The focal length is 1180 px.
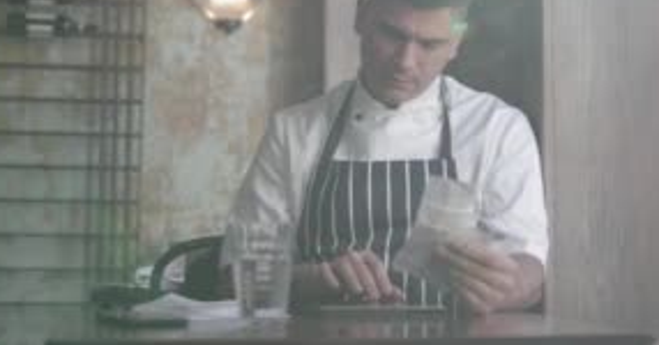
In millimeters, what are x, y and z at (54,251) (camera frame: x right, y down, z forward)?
(-1409, 405, 6060)

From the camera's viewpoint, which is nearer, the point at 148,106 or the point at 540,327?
the point at 540,327

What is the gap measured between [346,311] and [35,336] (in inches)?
150

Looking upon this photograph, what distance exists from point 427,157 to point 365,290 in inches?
43.3

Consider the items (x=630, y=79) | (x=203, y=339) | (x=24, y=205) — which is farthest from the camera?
(x=24, y=205)

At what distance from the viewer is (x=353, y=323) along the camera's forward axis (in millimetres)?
2293

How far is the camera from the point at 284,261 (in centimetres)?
236

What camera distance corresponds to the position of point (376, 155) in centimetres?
357

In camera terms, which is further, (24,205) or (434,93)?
(24,205)

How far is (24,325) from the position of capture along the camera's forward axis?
6.01 meters

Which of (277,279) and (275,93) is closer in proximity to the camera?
(277,279)

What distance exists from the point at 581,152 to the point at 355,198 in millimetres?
709

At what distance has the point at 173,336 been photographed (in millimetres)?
1984

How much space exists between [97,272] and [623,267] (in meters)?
3.39

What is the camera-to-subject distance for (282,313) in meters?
2.40

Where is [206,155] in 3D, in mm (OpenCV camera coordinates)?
(-650, -92, 6219)

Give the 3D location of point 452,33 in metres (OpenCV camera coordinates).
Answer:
(0.36, -0.41, 3.40)

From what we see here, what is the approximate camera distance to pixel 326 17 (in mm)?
6176

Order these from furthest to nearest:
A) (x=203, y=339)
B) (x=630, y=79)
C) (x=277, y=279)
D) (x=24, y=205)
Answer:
(x=24, y=205) > (x=630, y=79) > (x=277, y=279) > (x=203, y=339)

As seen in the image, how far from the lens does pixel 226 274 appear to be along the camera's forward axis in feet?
10.1

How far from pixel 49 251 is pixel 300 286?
11.4ft

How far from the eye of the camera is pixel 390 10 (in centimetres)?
341

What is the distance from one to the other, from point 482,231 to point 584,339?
4.48 ft
